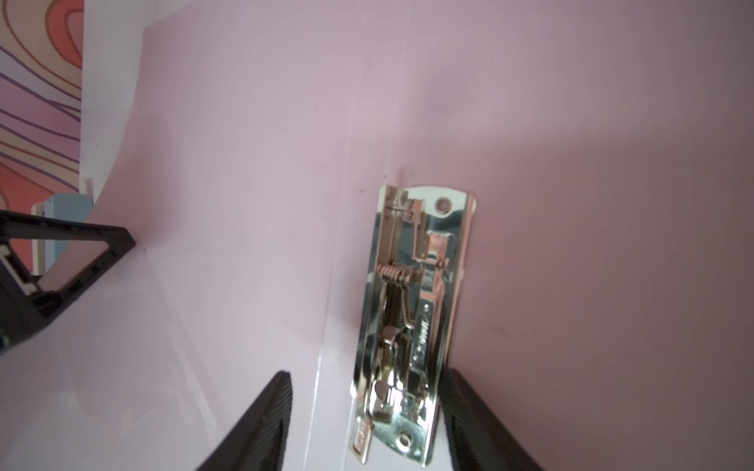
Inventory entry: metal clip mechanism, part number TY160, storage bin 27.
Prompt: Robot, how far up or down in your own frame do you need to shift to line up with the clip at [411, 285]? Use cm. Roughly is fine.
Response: The end-effector-frame vertical offset from the gripper line to the clip at [411, 285] comes out to 3cm up.

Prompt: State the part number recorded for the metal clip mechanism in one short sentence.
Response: The part number is TY160.

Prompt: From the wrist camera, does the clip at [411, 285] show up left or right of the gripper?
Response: To bring the tool in line with the clip at [411, 285], nudge it right.

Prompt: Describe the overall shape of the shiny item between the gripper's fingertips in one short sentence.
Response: It is a long, narrow, roughly rectangular strip.

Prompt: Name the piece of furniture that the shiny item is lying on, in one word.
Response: Table

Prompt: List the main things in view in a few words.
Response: Metal clip mechanism, pale table, gripper fingers, black frame-like part, colorful swirled pattern

